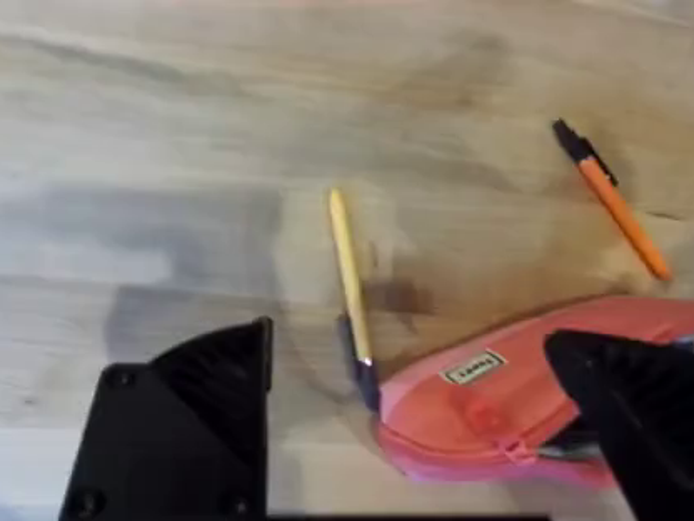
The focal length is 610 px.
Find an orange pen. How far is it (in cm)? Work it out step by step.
Location: (596, 172)
Edges: (558, 121), (670, 277)
Size in pixels = √((670 - 558)² + (277 - 121)²) = 192 px
Real size ≈ 14.1 cm
Distance = focal length × real size / size in pixels = 610 × 14.1 / 192 = 44.8 cm
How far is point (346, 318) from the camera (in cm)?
40.9
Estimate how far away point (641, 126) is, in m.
0.452
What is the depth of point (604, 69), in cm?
44.8
